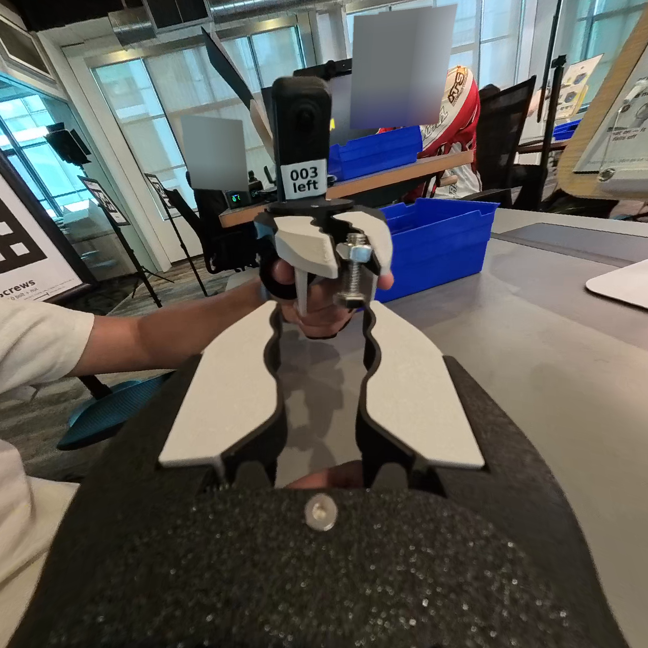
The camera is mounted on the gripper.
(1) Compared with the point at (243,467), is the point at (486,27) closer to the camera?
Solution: no
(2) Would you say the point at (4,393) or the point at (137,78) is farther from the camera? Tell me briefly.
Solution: My answer is the point at (137,78).
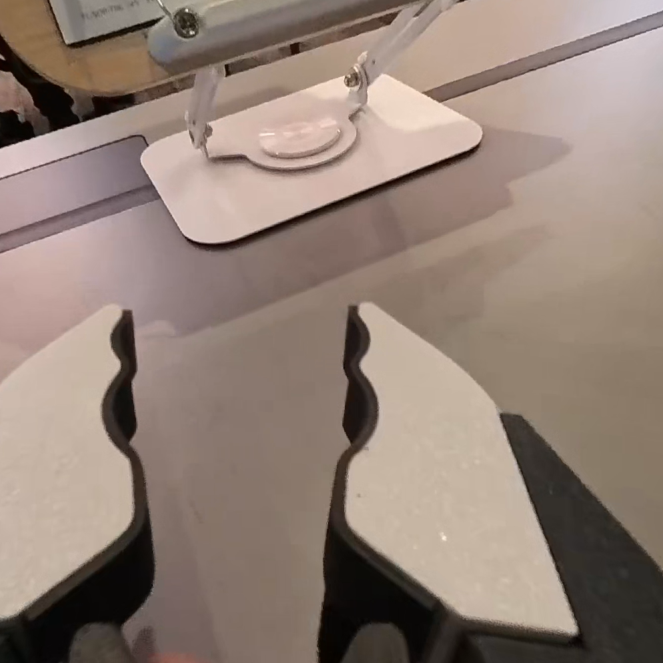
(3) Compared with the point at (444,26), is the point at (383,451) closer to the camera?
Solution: yes
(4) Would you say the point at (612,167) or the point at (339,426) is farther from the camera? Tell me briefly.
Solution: My answer is the point at (612,167).
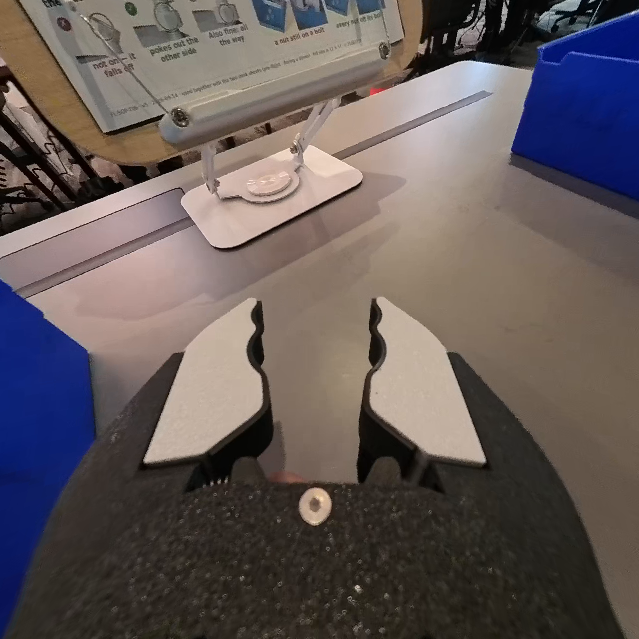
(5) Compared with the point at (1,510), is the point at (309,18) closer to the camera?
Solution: no
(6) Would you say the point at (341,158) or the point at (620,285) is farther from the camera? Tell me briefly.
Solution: My answer is the point at (341,158).
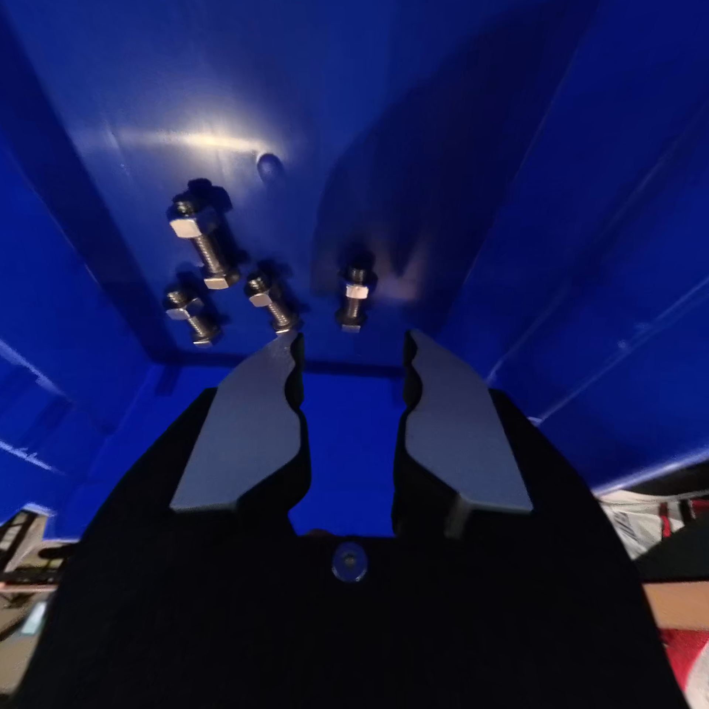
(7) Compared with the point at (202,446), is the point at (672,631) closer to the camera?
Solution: no
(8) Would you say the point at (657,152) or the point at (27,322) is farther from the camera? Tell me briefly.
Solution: My answer is the point at (27,322).
